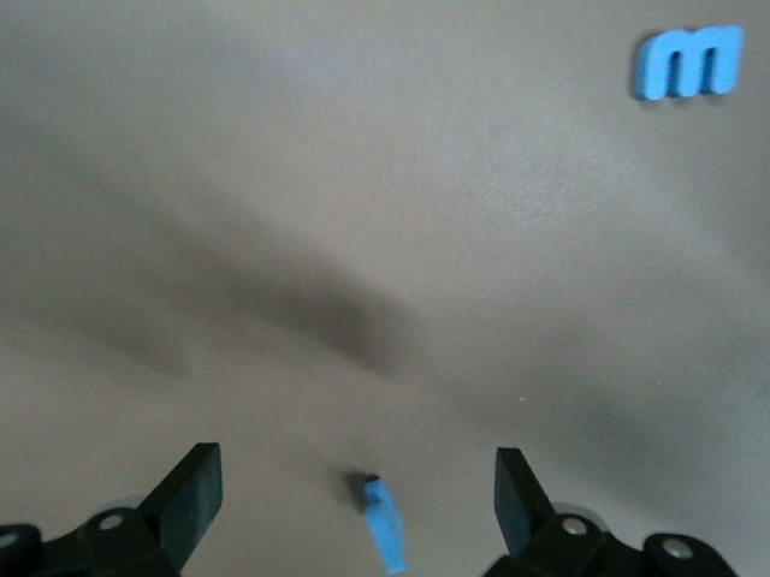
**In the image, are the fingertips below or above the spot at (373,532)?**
Above.

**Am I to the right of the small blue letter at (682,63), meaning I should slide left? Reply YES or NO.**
NO.

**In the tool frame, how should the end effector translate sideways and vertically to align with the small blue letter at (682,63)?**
Right by 0.124 metres, up by 0.150 metres.

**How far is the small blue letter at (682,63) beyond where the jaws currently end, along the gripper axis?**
0.028 metres.

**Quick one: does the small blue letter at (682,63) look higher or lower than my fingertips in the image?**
Higher.

